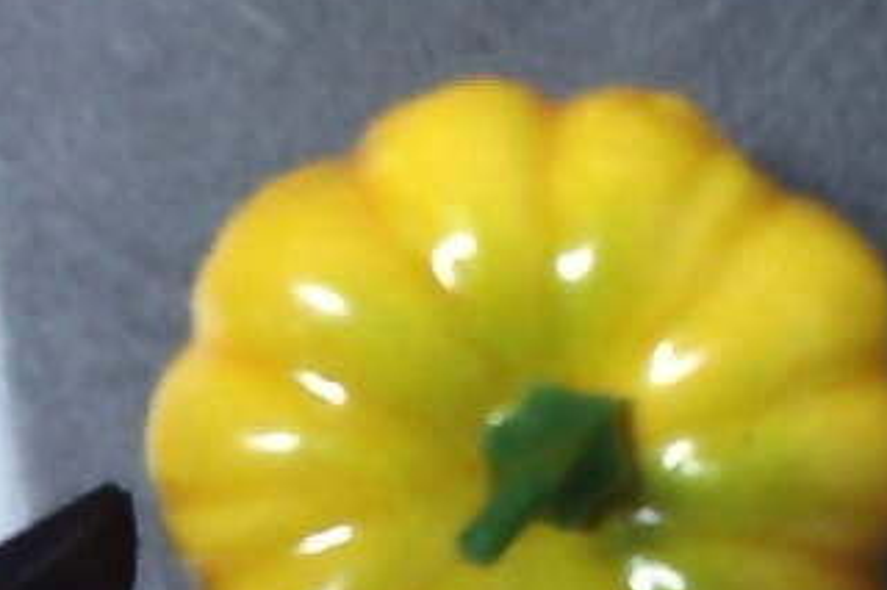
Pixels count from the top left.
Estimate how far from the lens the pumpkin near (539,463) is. 0.11 m
